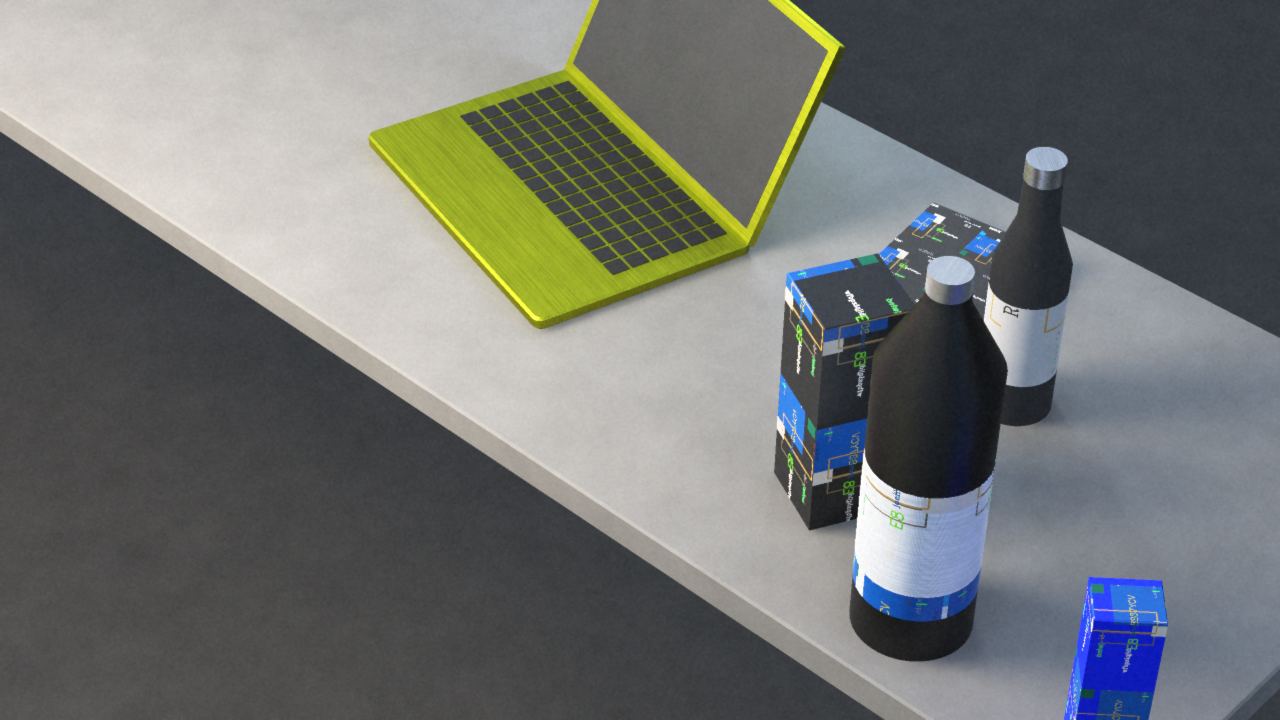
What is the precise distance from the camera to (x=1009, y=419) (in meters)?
1.990

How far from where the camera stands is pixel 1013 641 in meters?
1.818

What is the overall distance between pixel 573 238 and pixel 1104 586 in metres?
0.673

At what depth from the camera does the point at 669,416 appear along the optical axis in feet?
6.553

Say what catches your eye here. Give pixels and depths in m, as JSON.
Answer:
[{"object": "laptop", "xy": [623, 151], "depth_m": 2.244}, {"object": "bottle", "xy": [1031, 290], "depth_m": 1.909}]

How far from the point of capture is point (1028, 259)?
6.232 ft

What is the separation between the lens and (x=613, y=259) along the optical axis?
212.9cm

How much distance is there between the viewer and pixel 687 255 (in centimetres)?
213.4

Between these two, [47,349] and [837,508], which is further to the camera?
[47,349]

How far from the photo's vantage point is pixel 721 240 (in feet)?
7.055

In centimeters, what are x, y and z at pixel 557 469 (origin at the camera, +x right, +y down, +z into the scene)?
(-6.2, 8.2, 194.9)

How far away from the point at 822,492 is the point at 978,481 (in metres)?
0.196

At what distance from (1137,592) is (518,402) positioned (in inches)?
22.45

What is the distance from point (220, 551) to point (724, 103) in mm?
934

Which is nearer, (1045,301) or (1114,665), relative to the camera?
(1114,665)

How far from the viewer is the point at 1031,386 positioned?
1969 millimetres

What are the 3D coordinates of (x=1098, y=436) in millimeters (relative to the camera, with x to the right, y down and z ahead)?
(352, 59, 1986)

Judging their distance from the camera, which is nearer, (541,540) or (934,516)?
(934,516)
